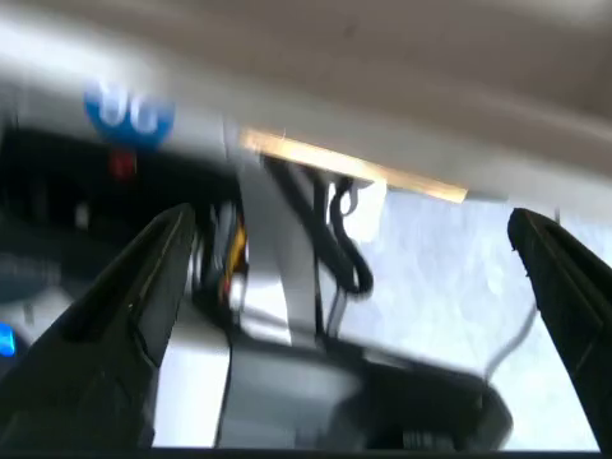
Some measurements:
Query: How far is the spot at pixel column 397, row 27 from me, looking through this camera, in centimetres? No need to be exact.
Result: Approx. 29 cm
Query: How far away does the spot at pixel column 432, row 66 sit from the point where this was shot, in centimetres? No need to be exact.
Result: Approx. 30 cm
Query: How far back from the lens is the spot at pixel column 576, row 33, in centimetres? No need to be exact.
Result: Approx. 29 cm
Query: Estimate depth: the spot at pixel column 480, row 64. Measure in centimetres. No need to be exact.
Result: Approx. 30 cm
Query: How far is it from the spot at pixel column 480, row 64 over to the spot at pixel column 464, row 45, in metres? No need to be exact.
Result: Approx. 0.02 m
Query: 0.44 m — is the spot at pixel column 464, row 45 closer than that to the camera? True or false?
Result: True
